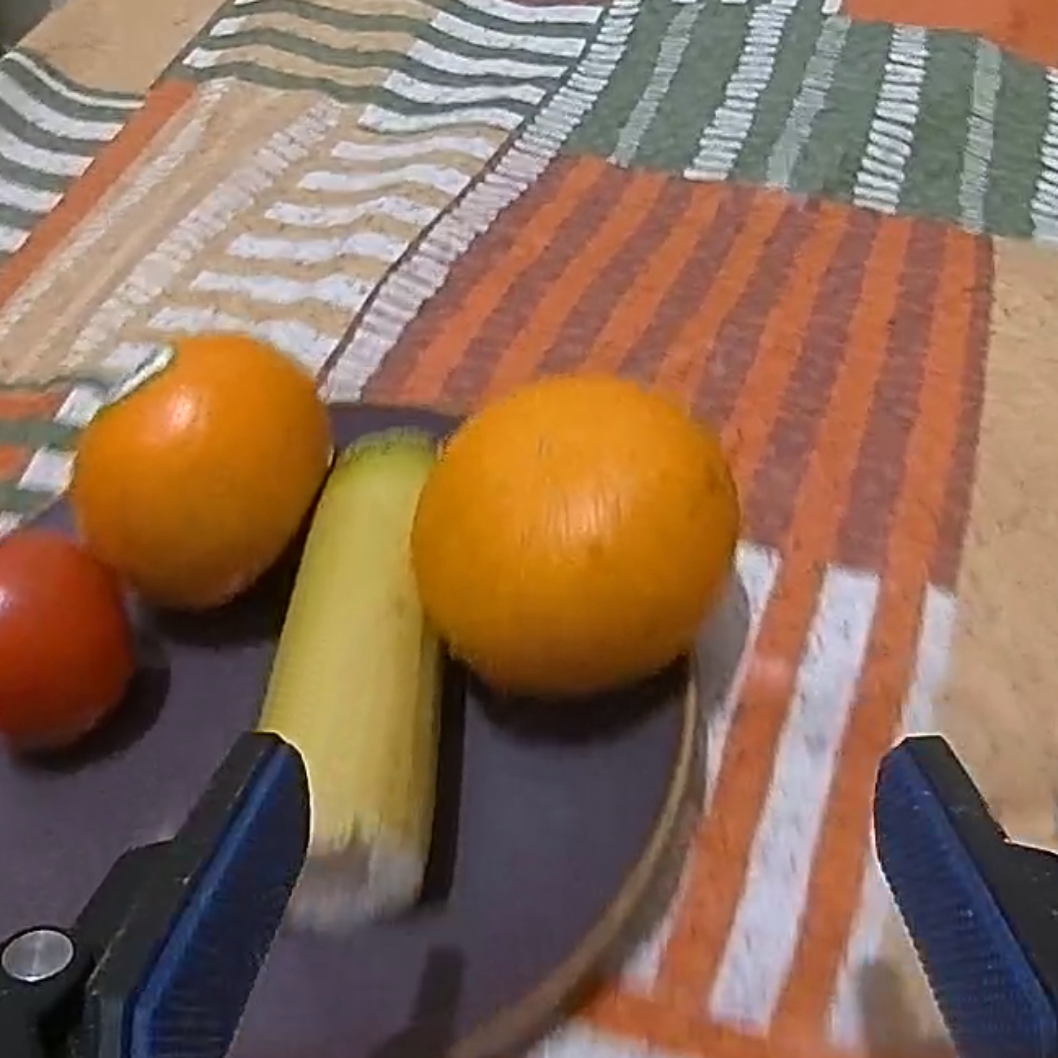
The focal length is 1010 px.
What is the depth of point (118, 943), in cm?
7.3
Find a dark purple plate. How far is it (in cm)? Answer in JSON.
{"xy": [564, 797], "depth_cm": 19.0}
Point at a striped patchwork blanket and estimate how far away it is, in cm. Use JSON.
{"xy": [845, 136], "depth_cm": 36.6}
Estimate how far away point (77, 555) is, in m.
0.205
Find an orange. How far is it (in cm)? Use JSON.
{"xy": [582, 511], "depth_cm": 17.7}
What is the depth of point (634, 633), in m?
0.179
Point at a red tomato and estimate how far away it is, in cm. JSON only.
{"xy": [22, 636], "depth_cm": 19.0}
